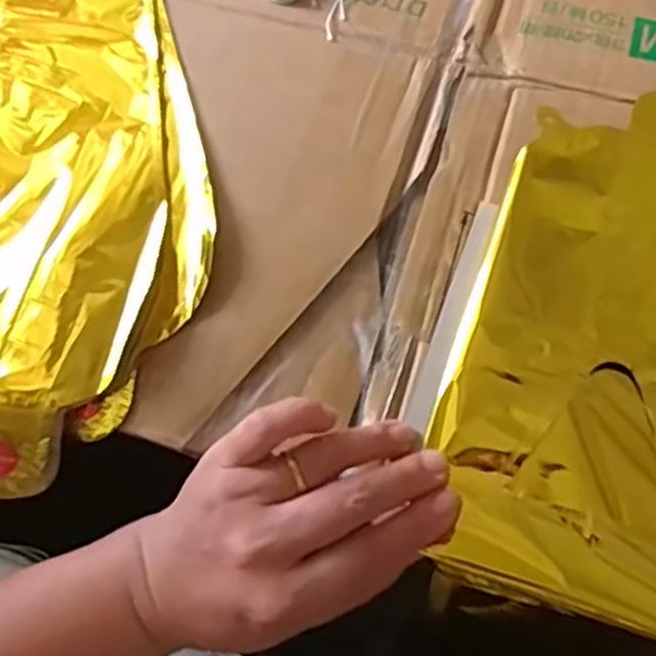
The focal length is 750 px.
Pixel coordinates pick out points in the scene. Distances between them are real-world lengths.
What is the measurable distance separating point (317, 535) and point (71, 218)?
0.21 m

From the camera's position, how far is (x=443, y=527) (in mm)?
321

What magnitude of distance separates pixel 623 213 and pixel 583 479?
13.0cm

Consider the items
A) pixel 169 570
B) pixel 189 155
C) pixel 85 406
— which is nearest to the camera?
pixel 169 570

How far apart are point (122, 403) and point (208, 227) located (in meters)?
0.09

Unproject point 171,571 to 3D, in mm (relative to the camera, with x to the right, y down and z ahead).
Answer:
(-60, 93, 316)

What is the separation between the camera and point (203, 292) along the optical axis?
369mm

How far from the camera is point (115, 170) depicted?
401 mm

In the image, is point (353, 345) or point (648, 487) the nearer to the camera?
point (648, 487)

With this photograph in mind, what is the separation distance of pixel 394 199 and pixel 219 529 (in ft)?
0.60

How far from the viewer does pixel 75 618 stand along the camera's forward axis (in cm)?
32.2

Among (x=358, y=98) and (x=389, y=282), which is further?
(x=358, y=98)

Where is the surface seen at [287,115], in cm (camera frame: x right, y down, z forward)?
(-2.2, -11.8, 40.8)

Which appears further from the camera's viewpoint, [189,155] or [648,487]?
[189,155]

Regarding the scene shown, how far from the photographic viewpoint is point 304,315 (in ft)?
1.20

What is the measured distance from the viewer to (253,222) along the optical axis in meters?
0.38

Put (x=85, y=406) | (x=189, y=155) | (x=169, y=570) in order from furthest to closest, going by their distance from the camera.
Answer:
1. (x=189, y=155)
2. (x=85, y=406)
3. (x=169, y=570)

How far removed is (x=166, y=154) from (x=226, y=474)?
0.596ft

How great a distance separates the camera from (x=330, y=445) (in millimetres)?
314

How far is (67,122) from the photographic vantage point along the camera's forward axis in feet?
1.37

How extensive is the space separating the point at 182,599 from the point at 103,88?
0.901ft

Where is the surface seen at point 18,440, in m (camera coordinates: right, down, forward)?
(-0.135, 0.047, 0.351)

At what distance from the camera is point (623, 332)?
13.47 inches
